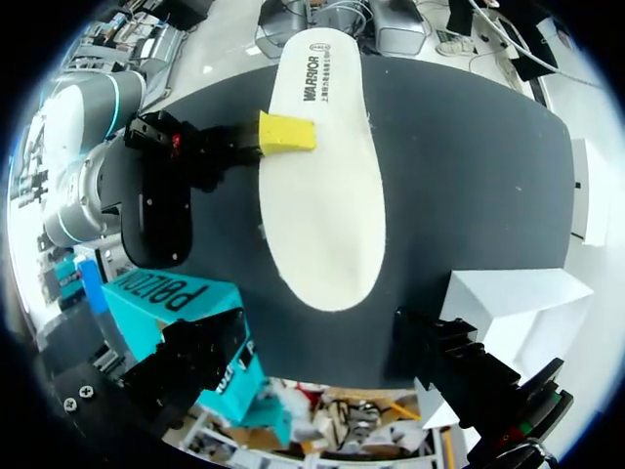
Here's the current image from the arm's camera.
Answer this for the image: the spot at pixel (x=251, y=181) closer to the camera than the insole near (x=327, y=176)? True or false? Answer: False.
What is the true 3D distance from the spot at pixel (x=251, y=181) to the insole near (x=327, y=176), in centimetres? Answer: About 22.5 cm.
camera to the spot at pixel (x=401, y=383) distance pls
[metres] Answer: About 0.377 m.
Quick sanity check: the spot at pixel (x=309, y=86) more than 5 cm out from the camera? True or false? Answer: True.
